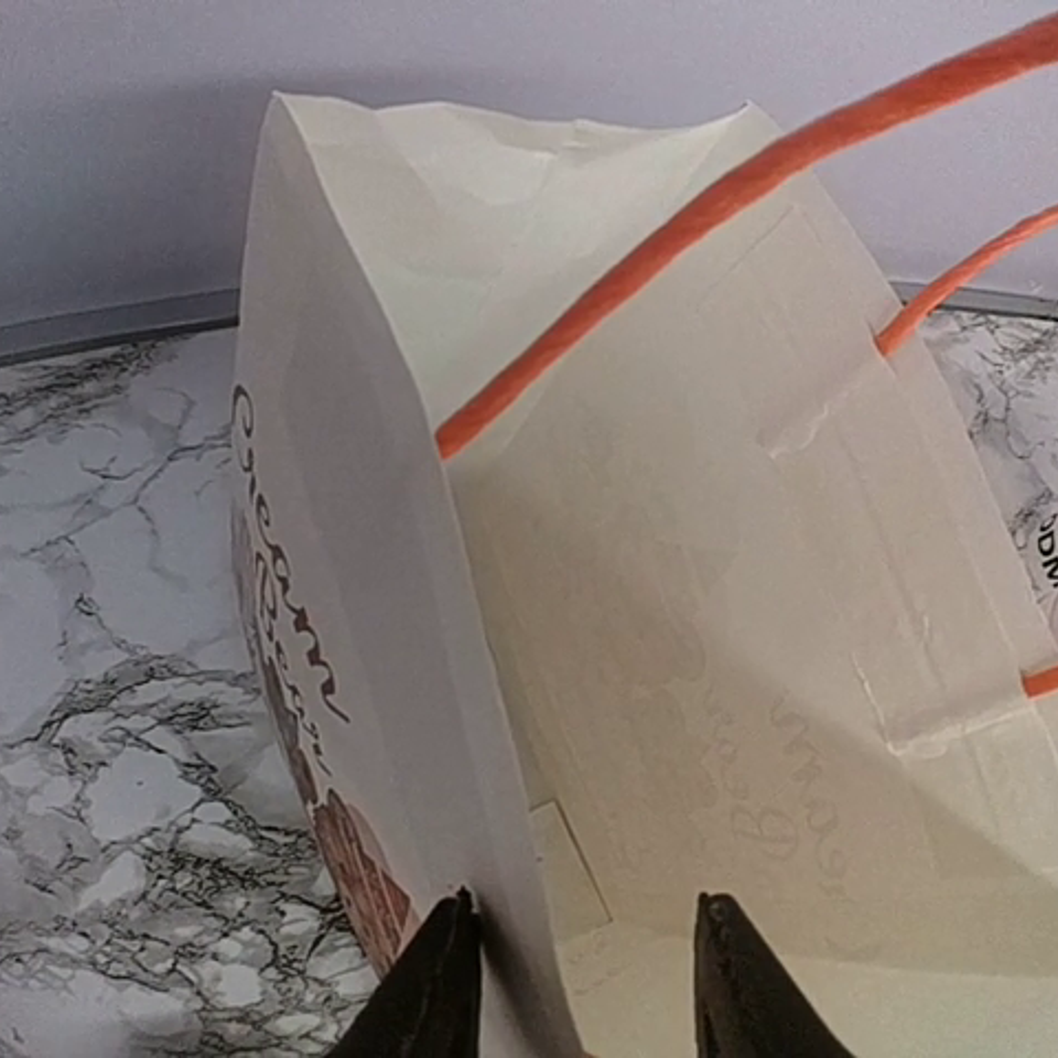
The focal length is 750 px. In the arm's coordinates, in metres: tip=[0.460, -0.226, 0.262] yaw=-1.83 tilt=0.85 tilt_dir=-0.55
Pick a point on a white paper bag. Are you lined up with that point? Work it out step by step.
White paper bag: at (942, 876)
Where the gripper would land, going straight down: (421, 852)
Gap right in the image: about 0.127 m
Gap up in the image: about -0.008 m
Image right, in the arm's axes = (cos(yaw), sin(yaw)) = (cos(-1.83), sin(-1.83)) = (-0.256, -0.967)
Image up, in the arm's axes = (-sin(yaw), cos(yaw)) = (0.967, -0.256)
Move = gap right * image right + gap up * image up = 0.127 * (-0.256, -0.967) + (-0.008) * (0.967, -0.256) = (-0.040, -0.121) m
New position = tip + move = (0.460, -0.226) + (-0.040, -0.121) = (0.420, -0.347) m
Length of the move = sqrt((-0.040)^2 + (-0.121)^2) = 0.127 m
Lined up (within 0.02 m)? 0.127 >= 0.02, so no
